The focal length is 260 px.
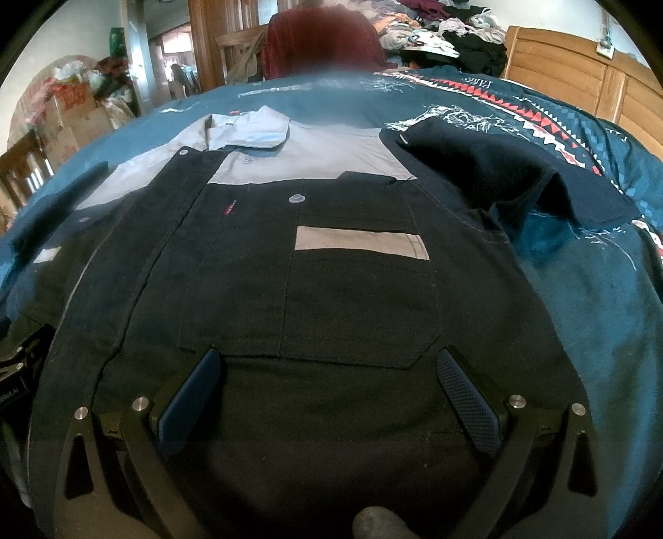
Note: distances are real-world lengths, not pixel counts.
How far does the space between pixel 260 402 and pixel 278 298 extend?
55 millimetres

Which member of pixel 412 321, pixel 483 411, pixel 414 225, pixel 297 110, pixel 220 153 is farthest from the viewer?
pixel 297 110

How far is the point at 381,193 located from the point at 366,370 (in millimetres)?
143

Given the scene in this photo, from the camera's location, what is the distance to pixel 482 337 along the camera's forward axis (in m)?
0.12

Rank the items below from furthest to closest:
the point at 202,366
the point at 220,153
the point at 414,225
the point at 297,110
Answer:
the point at 297,110, the point at 220,153, the point at 414,225, the point at 202,366

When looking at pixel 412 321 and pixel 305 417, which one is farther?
pixel 412 321

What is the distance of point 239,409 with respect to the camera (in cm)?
9.3

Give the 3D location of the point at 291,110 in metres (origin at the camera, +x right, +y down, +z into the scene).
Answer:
(-0.066, -0.293, 0.383)

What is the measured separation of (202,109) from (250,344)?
649 mm

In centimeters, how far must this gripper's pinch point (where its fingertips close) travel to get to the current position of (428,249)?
8.7

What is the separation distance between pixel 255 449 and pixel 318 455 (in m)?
0.03

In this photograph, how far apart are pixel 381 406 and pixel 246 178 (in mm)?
225

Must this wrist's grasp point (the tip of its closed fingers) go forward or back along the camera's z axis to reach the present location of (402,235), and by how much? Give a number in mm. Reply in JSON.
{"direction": "forward", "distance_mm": 36}

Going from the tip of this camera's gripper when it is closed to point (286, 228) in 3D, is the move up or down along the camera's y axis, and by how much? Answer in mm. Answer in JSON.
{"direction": "up", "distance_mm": 68}

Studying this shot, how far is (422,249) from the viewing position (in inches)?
6.16

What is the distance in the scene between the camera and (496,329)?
0.12 m

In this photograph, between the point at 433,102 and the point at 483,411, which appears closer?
the point at 483,411

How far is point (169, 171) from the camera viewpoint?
0.23m

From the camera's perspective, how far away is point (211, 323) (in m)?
0.12

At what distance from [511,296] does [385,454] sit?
11.5 cm

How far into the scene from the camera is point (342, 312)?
0.420 feet

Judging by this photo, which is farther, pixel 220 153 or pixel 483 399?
pixel 220 153

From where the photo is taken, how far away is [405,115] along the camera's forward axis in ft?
1.15

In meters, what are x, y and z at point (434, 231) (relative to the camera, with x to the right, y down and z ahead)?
(0.073, -0.031, 0.167)

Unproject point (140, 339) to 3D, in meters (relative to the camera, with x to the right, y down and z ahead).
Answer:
(-0.104, 0.035, 0.111)

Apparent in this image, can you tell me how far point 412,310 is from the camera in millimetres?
128

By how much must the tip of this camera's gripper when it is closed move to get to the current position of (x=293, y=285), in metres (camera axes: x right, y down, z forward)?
(-0.021, -0.032, 0.009)
